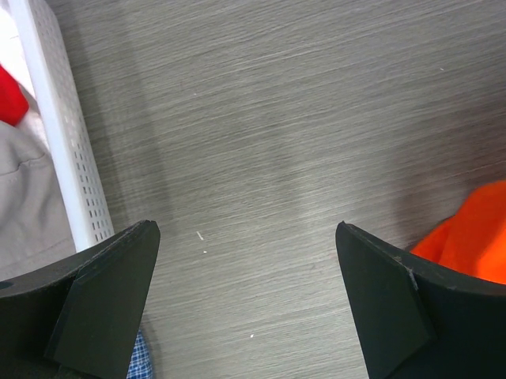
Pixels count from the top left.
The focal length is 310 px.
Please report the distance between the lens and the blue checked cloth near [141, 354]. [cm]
About 30.6 centimeters.
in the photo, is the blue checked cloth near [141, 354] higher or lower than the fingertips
Lower.
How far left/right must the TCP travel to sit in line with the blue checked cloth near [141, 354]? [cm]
Left by 10.9 centimeters.
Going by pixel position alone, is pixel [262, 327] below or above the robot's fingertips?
Below.
